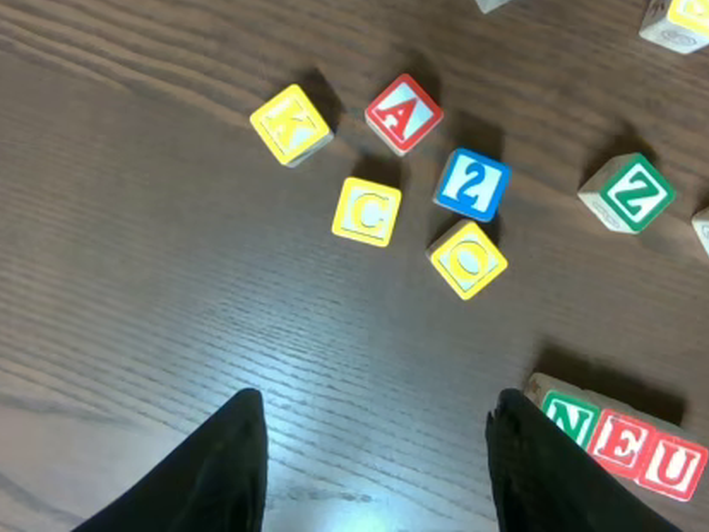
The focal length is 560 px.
If the yellow-faced cube at x=468, y=260 and the green-edged cube at x=629, y=192 were packed into a tray keeping their left-to-right order from the photo, which end would the green-edged cube at x=629, y=192 go in, left or right?
=> right
Which would survive longer if the image were gradually cropped from the left: the green-edged cube at x=629, y=192 or the yellow-faced cube at x=468, y=260?
=> the green-edged cube
